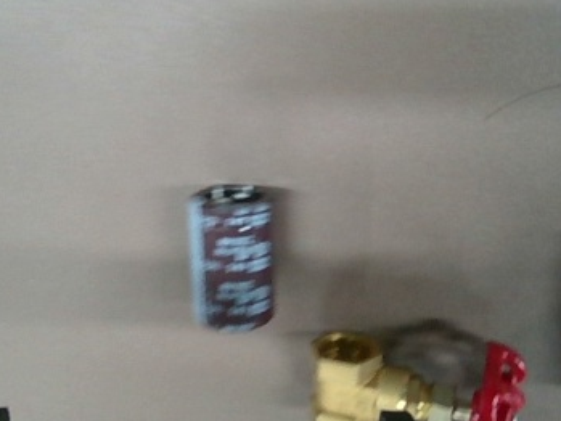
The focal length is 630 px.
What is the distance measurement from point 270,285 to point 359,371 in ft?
0.14

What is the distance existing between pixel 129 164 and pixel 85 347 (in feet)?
0.27

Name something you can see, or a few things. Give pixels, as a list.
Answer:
- brass valve (412, 405)

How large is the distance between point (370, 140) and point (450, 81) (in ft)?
0.11

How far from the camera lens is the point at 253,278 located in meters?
0.21

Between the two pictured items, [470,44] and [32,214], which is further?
[32,214]

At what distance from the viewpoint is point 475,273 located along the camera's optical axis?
23.4 cm

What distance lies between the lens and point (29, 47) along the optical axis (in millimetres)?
221

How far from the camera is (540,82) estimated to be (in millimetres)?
213

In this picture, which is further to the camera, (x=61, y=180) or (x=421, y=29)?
(x=61, y=180)

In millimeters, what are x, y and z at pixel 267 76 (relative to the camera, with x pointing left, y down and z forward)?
(5, -47, 218)

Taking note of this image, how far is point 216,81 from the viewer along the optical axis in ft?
0.72

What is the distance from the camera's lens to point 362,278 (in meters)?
0.24

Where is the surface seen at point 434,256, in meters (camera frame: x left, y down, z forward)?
(-0.056, 0.017, 0.233)

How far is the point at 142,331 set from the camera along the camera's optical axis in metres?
0.25

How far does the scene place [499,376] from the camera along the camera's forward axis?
0.21 metres

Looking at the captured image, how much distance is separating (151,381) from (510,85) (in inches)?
7.04

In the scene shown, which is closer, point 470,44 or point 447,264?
point 470,44
